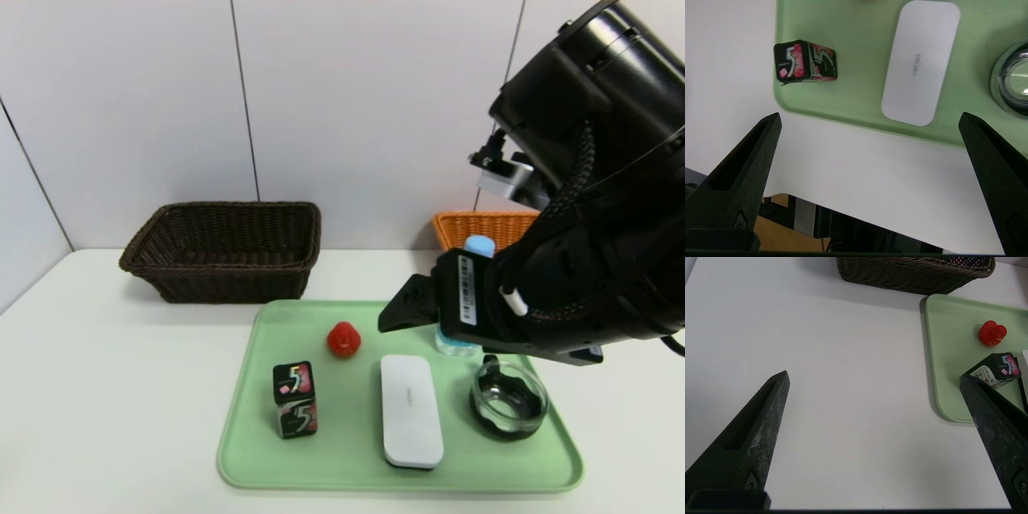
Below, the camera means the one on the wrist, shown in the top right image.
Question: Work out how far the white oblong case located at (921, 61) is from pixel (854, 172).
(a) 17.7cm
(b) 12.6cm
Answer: a

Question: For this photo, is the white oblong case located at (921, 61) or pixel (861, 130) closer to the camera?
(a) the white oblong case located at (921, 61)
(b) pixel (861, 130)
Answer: a

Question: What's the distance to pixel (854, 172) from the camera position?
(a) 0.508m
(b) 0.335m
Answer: b

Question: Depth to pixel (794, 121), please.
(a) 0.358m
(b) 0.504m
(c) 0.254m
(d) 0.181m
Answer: a

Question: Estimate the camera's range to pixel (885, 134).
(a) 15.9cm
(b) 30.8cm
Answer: b

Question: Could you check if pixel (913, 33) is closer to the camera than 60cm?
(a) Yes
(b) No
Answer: a

